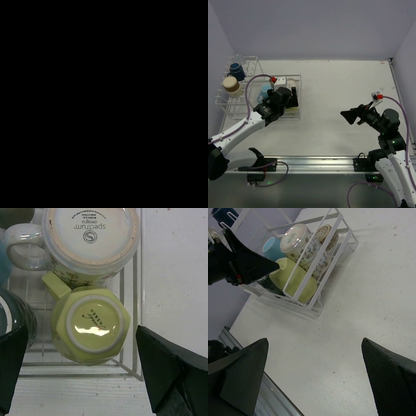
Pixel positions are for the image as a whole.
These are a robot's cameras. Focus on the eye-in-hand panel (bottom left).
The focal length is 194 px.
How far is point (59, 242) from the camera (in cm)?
15.5
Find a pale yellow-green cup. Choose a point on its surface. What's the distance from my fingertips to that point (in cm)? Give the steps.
Where the fingertips would meet: at (80, 341), depth ≈ 14.8 cm
Pale yellow-green cup: at (90, 324), depth ≈ 15.7 cm
Ahead = object depth − fingertip depth = 15.7 − 14.8 = 0.9 cm
Right of the fingertips ≈ 0.8 cm
Down from the fingertips ≈ -1.3 cm
Straight-line distance = √(ahead² + right² + down²) = √(0.9² + 0.8² + (-1.3)²) = 1.8 cm
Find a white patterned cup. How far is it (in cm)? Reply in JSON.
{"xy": [90, 228], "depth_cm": 16.2}
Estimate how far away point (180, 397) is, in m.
0.070
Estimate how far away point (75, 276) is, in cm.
17.5
